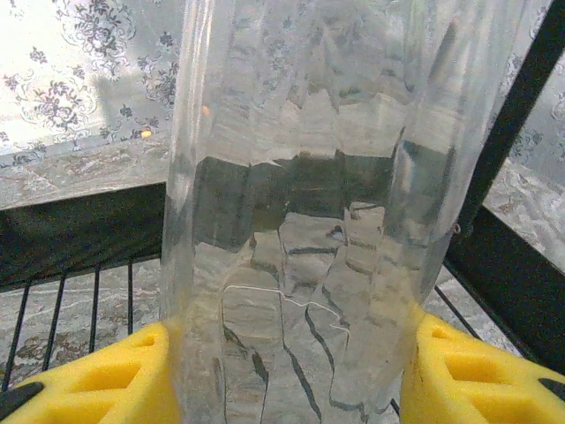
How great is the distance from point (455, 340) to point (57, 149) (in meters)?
0.407

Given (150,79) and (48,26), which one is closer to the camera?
(48,26)

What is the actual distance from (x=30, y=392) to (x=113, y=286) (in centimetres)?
16.7

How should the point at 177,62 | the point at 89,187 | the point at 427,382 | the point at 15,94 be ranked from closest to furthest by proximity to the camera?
the point at 427,382
the point at 89,187
the point at 15,94
the point at 177,62

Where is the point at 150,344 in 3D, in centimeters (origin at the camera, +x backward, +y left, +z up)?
(-8.0, 3.1, -3.1)

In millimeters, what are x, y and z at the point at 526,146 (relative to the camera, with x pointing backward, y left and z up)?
(-390, -277, 76)

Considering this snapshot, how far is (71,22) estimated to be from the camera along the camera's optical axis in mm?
307

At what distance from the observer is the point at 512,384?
6.0 centimetres

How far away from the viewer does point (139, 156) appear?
0.330 meters

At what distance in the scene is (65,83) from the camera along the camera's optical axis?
0.330 m

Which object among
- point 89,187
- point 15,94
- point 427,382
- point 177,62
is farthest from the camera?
point 177,62

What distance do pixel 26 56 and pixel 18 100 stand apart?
42 millimetres

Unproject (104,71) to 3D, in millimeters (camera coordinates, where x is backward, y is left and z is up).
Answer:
(-341, 179, 140)

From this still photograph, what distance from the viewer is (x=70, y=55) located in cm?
32.0

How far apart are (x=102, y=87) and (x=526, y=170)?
421mm

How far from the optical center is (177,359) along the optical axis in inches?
2.98

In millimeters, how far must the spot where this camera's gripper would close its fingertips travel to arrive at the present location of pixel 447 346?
40

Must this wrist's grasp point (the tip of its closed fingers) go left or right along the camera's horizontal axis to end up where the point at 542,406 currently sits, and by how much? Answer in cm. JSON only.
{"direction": "right", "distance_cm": 4.0}

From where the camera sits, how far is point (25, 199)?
279mm

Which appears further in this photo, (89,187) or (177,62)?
(177,62)

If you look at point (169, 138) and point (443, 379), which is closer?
point (443, 379)

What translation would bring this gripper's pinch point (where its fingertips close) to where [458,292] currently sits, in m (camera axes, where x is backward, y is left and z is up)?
(-0.119, -0.108, -0.014)

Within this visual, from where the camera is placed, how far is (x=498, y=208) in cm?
27.5

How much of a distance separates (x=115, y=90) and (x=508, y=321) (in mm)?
391

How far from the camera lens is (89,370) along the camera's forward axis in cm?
6.7

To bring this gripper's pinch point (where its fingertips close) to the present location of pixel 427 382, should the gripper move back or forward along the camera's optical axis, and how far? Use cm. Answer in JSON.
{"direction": "back", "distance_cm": 3.2}
